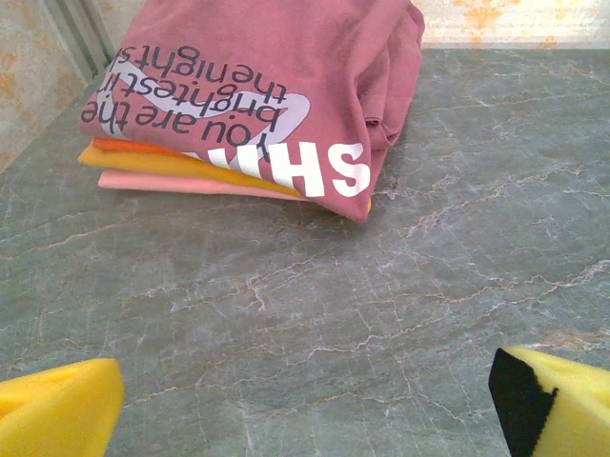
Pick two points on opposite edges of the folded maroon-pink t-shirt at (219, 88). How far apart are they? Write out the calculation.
Real size ~ 18.7 cm
Opposite edges: (107, 73), (406, 114)
Size in pixels = sqrt((406 - 107)**2 + (114 - 73)**2) = 302 px
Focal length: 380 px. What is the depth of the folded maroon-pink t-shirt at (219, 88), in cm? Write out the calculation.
Depth = focal length * real size / size in pixels = 380 * 18.7 / 302 = 23.5 cm
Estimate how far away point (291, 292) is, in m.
0.20
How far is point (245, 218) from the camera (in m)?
0.24
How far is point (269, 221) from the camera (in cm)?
23.8
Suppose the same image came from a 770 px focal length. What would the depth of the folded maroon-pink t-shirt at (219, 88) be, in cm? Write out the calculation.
Depth = focal length * real size / size in pixels = 770 * 18.7 / 302 = 47.7 cm
